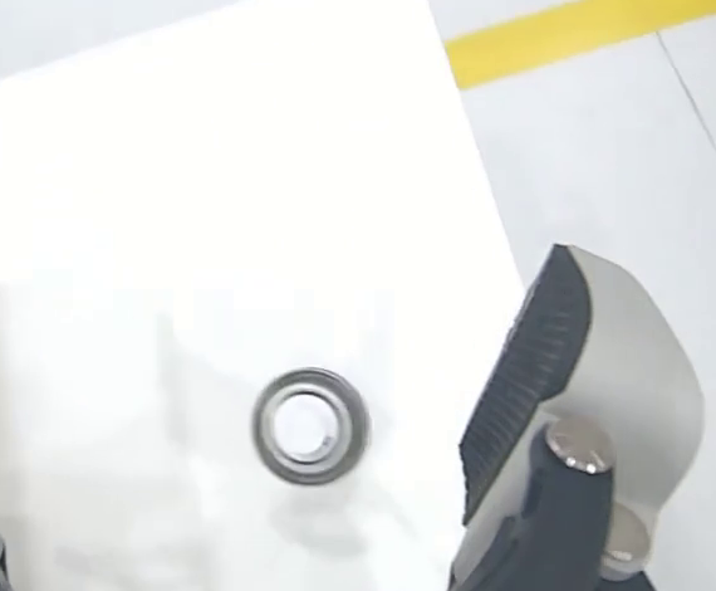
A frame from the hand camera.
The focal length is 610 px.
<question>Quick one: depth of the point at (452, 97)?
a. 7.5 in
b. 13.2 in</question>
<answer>b</answer>
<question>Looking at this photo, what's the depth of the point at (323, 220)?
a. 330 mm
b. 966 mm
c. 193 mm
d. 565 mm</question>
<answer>a</answer>
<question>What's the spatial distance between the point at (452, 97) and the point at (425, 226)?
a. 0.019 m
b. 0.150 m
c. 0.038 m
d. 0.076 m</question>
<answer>d</answer>
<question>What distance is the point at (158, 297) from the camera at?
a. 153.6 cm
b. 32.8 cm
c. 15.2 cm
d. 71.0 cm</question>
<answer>b</answer>
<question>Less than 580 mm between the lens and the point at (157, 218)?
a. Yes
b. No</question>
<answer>a</answer>
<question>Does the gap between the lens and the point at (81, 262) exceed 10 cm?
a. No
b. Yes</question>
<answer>b</answer>
